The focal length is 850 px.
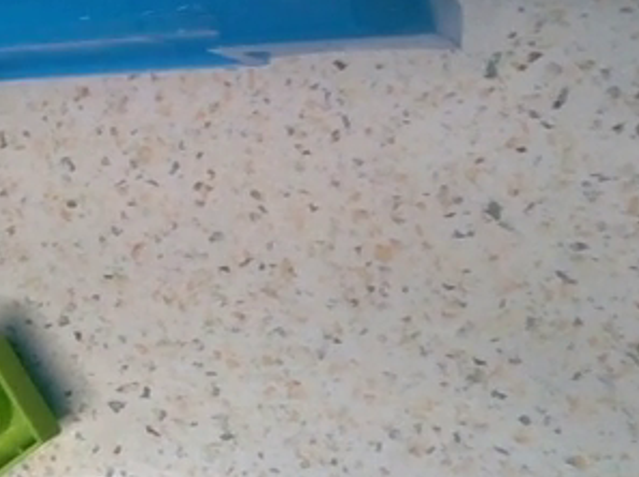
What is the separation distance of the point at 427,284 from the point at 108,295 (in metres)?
0.084

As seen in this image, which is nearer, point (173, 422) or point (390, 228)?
point (390, 228)

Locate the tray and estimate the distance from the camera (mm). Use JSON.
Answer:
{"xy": [117, 26], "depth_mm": 152}

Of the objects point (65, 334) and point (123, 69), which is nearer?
point (123, 69)

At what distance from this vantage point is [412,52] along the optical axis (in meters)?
0.192

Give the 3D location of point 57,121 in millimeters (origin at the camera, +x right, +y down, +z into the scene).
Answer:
(-70, -31, 220)

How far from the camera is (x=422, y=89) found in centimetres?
19.2

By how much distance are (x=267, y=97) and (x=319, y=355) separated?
6.4cm

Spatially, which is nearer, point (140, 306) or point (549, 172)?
point (549, 172)

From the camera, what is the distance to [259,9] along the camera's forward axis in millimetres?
143

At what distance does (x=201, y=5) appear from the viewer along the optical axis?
146mm

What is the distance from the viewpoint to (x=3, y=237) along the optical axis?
0.751 ft

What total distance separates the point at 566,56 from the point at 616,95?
1.3 centimetres

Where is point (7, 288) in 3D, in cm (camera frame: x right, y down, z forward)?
(-8.6, 1.4, 23.0)

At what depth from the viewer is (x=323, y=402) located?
20.8cm

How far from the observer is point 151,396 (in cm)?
22.1

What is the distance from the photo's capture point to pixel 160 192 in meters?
0.214

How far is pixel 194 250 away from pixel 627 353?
0.338 ft
